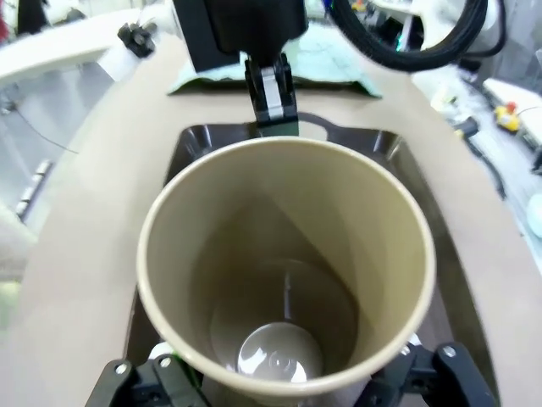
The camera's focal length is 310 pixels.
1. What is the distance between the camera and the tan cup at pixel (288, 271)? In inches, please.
Roughly 6.6 in
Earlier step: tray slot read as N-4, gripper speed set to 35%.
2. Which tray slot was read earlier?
Slot N-4
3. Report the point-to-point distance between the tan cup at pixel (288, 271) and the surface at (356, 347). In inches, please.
Roughly 2.2 in
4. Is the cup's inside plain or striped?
Plain
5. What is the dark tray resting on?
It is resting on a pale beige tabletop.
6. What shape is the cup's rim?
The rim is round.
